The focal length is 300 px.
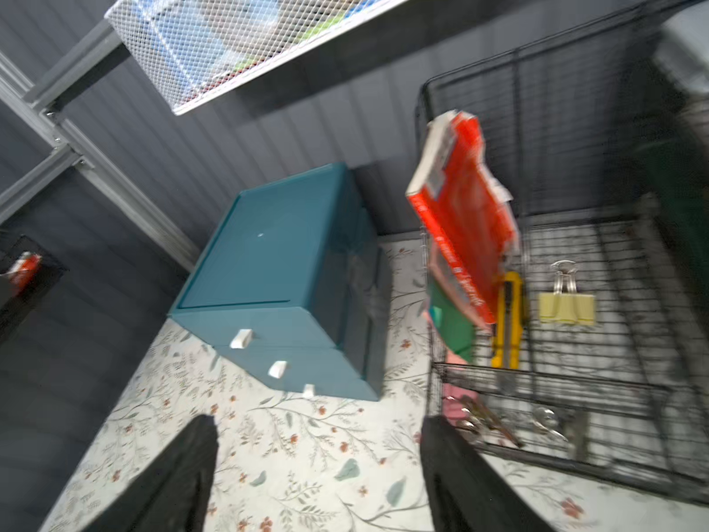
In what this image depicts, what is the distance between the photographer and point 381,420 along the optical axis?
15.86 inches

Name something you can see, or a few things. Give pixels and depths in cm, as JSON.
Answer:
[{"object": "red booklet", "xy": [462, 216], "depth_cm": 33.8}, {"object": "yellow binder clip", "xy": [567, 307], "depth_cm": 40.1}, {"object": "yellow knife", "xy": [508, 318], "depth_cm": 40.5}]

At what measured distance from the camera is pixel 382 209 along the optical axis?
541 mm

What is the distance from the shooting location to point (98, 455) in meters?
0.534

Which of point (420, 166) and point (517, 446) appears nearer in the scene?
point (420, 166)

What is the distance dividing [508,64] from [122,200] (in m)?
0.794

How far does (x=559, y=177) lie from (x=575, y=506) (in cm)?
33.8

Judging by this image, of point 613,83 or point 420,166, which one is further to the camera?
point 613,83

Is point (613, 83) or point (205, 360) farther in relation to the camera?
point (205, 360)

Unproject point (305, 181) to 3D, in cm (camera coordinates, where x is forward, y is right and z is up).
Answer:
(41.2, -7.0, 11.0)

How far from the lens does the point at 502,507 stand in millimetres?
68

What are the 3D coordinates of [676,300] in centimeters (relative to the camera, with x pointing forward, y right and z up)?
(37.3, 35.5, -3.6)

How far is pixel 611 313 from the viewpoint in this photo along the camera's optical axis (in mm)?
388

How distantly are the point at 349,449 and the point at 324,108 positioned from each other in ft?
1.447

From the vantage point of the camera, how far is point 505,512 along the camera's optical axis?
0.218ft

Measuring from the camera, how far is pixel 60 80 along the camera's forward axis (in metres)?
0.471

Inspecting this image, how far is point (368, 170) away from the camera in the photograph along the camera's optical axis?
49.0 centimetres

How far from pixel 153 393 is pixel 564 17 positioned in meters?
0.823
